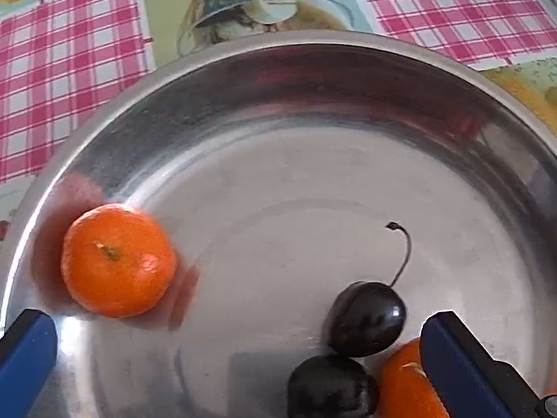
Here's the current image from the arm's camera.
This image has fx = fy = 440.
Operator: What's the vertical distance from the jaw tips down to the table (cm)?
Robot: around 3.1 cm
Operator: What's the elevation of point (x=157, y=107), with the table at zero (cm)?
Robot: around 2.7 cm
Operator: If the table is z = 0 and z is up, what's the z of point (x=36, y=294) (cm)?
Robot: around 2.2 cm
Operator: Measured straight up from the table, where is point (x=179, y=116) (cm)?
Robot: around 1.9 cm
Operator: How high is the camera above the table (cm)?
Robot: around 16.3 cm
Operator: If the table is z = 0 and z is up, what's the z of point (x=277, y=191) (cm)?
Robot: around 0.0 cm
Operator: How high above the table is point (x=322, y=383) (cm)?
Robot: around 2.3 cm
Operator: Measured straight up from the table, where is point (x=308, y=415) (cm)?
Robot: around 2.2 cm
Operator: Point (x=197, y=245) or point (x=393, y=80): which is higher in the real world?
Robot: point (x=393, y=80)
